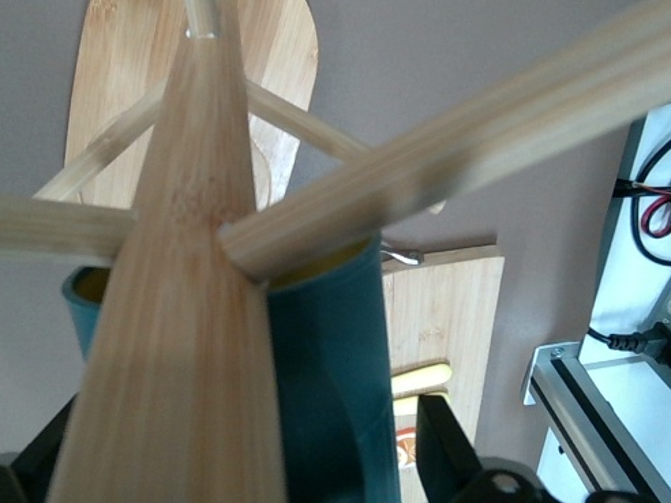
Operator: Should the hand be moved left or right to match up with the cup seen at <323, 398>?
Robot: Easy: right.
